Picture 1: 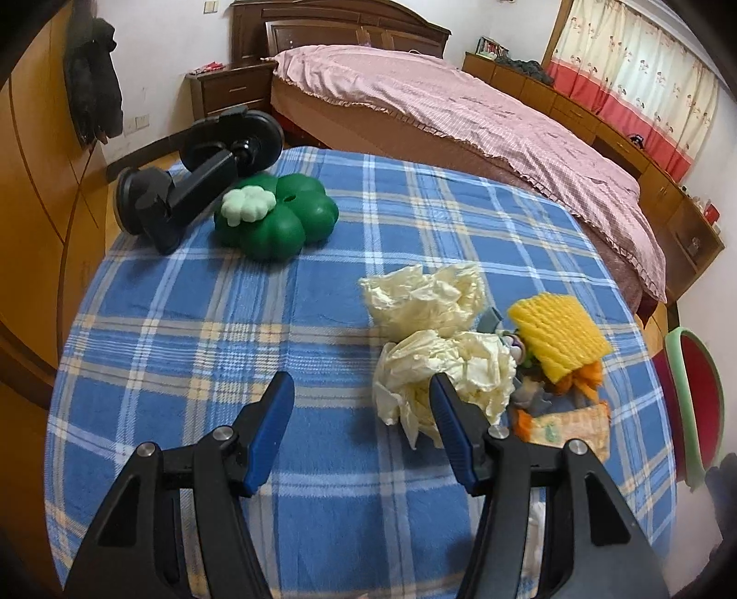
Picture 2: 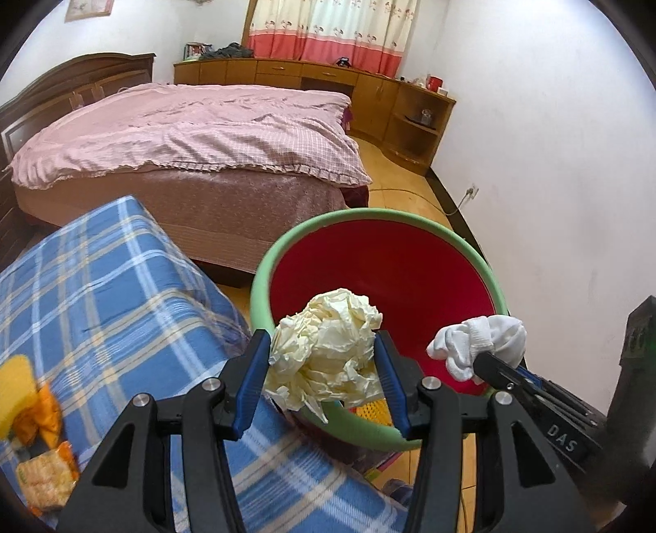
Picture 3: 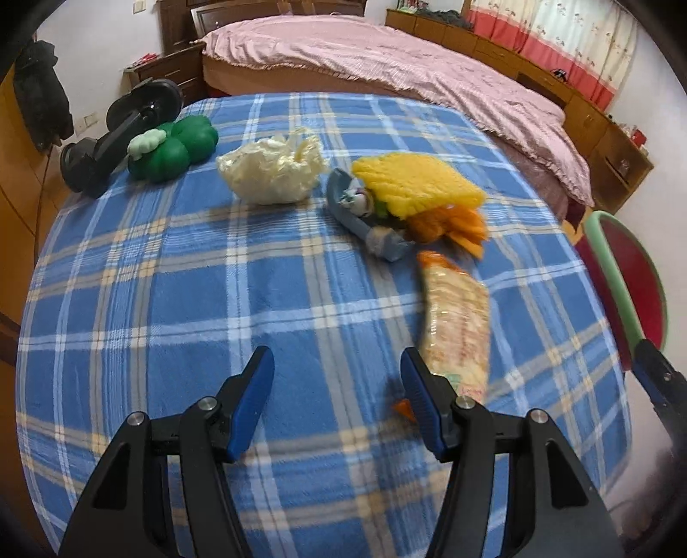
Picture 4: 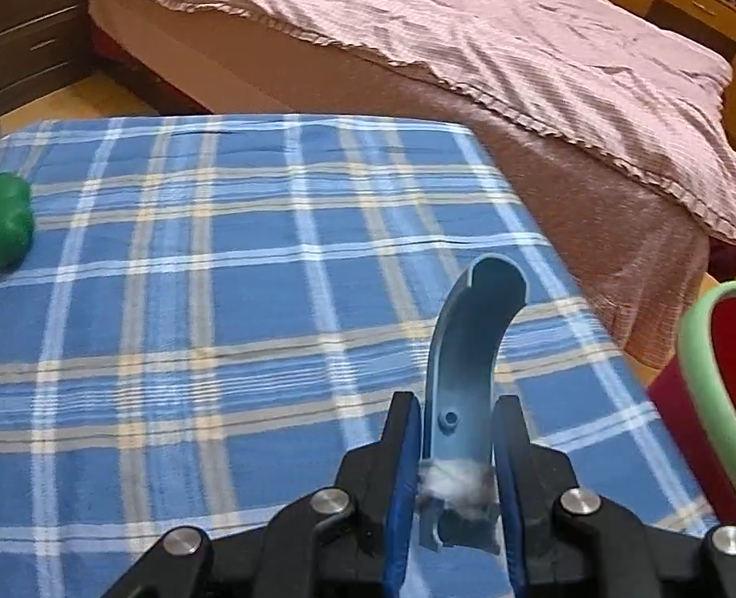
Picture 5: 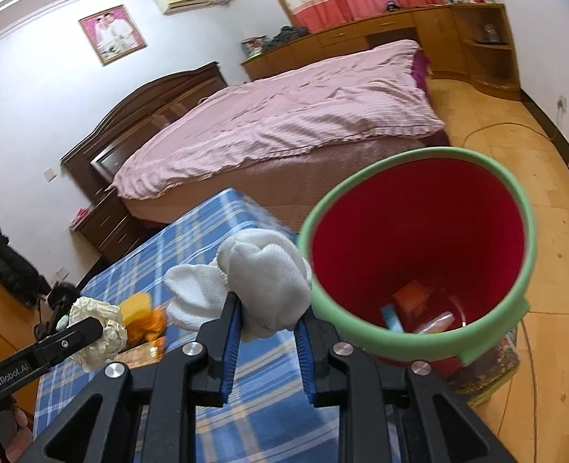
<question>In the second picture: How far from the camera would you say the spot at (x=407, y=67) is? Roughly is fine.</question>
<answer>Depth: 215 centimetres.</answer>
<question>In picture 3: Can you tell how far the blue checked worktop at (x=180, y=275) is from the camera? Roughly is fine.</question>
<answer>About 14 centimetres.</answer>
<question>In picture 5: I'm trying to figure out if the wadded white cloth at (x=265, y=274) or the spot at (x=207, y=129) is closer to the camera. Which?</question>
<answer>The wadded white cloth at (x=265, y=274) is nearer the lens.</answer>
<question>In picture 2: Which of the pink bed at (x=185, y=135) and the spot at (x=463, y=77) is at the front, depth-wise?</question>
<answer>Pretty sure it's the pink bed at (x=185, y=135).</answer>
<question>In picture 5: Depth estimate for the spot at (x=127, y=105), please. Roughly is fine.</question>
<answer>Estimated at 187 centimetres.</answer>
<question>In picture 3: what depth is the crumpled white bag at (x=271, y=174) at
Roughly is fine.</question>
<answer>About 15 centimetres from the camera.</answer>
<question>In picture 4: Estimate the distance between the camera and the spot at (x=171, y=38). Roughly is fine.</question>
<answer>It's about 108 centimetres away.</answer>
